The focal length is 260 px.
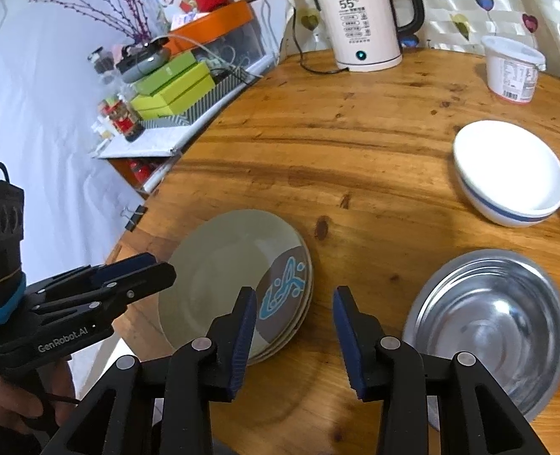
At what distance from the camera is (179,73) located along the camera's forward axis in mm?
526

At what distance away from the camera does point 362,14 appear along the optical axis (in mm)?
323

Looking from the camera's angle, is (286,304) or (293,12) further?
(293,12)

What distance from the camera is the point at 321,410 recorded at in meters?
0.15

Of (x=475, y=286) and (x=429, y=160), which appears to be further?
(x=429, y=160)

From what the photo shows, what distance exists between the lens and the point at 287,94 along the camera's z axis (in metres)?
0.45

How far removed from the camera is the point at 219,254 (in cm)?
25.5

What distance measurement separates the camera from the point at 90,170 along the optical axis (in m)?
0.91

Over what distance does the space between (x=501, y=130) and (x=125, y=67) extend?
30.14 inches

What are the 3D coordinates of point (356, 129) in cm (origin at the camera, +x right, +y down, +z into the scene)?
(10.1, -13.2, 31.9)

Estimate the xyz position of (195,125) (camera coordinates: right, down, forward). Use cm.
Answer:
(-19.8, -23.4, 54.3)

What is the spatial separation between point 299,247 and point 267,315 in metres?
0.06

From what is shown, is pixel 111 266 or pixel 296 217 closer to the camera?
pixel 111 266

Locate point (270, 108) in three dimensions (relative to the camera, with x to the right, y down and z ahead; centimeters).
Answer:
(-1.9, -21.7, 43.8)

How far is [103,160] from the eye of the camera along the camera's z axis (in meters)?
0.95

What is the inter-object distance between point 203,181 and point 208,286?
0.626 ft

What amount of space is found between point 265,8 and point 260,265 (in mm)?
775

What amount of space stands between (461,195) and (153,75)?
0.66 m

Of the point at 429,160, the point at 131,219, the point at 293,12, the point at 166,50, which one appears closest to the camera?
the point at 429,160

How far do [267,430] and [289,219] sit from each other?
20.3 centimetres

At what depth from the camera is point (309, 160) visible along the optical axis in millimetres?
312

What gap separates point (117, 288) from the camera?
5.36 inches

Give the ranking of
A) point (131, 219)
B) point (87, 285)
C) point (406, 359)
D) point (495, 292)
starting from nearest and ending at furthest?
point (406, 359) → point (495, 292) → point (87, 285) → point (131, 219)
